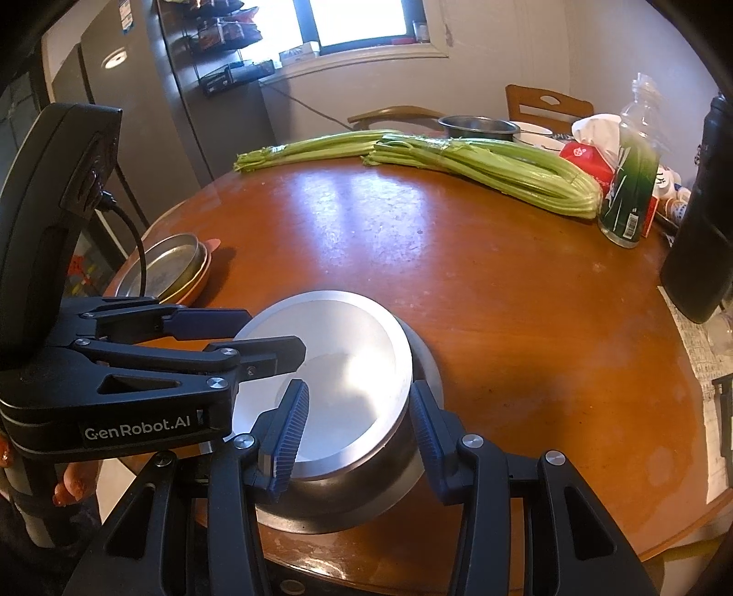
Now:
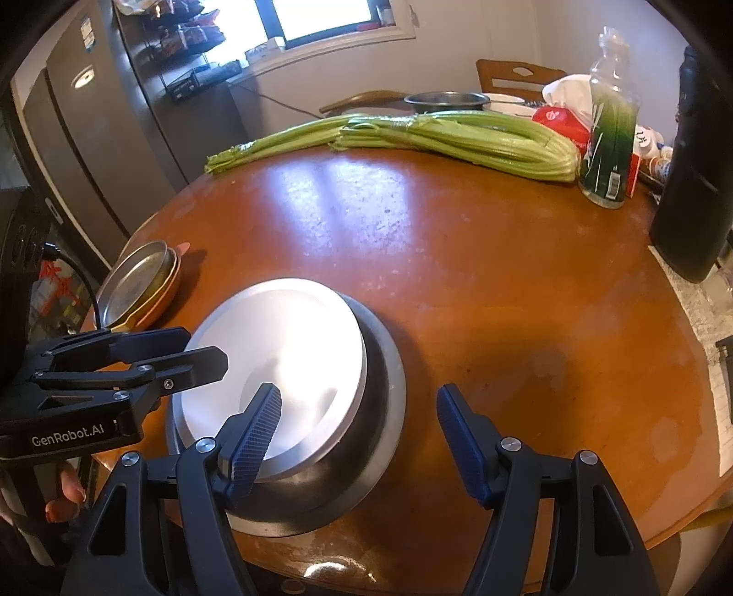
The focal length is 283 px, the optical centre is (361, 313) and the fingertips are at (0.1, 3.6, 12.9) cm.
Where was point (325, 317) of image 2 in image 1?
[374, 331]
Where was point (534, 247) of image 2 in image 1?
[555, 280]
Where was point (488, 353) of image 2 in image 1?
[509, 376]
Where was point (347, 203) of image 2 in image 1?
[380, 219]
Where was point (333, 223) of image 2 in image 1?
[367, 237]
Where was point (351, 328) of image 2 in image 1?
[401, 343]
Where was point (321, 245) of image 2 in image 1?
[355, 259]
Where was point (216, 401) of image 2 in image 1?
[256, 396]
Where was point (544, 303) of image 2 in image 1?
[562, 333]
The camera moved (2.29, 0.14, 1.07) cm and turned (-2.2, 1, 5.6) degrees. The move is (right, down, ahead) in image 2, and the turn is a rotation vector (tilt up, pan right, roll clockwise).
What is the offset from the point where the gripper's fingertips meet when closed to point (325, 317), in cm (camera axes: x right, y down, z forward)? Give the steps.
Same point in image 1: (374, 331)
Lens distortion: small
Corrected for the turn = (374, 331) rotated by (2.2, -1, -5.6) degrees = (370, 319)
Shift in x = 370 - 325 = 45 px
Pixels from centre = 370 - 361 = 9 px
Depth = (focal length * move right - pixels from centre * move ahead) / shift = (283 * 2.29 - 9 * 1.07) / 45 = (648.07 - 9.63) / 45 = 638.44 / 45 = 14.2 cm
Right of the camera = (x - centre x) * depth / focal length = (325 - 361) * 14.2 / 283 = -1.8 cm
Down from the camera = (y - centre y) * depth / focal length = (317 - 313) * 14.2 / 283 = 0.2 cm
Offset = (right, down, depth) - fingertips = (-1.8, 0.2, 14.2) - (0.1, 3.6, 12.9) = (-1.9, -3.4, 1.3) cm
Between the fingers? no
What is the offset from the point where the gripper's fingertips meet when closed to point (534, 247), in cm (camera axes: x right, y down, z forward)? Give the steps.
Same point in image 1: (555, 280)
Lens distortion: too large to triangulate
Depth by eye ~ 21.5 cm
Right of the camera ~ 15.6 cm
Down from the camera ~ -5.9 cm
Offset = (right, down, depth) - fingertips = (15.6, -5.9, 21.5) - (0.1, 3.6, 12.9) = (15.5, -9.5, 8.6) cm
Between the fingers? no
